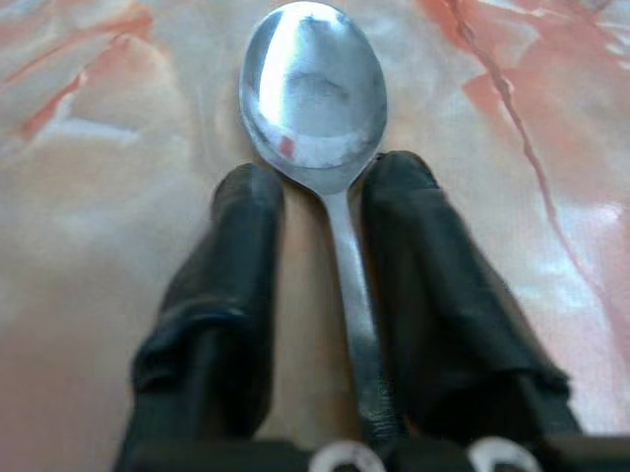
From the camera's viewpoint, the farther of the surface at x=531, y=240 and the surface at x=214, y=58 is the surface at x=214, y=58.
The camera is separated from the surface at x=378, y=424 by 69 millimeters.
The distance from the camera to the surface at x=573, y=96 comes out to 125 millimeters.
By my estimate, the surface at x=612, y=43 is 128 millimeters from the camera.
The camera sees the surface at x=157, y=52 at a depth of 129 millimeters.
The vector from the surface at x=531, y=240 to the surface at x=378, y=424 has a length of 65 millimeters.
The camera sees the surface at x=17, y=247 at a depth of 94 millimeters.
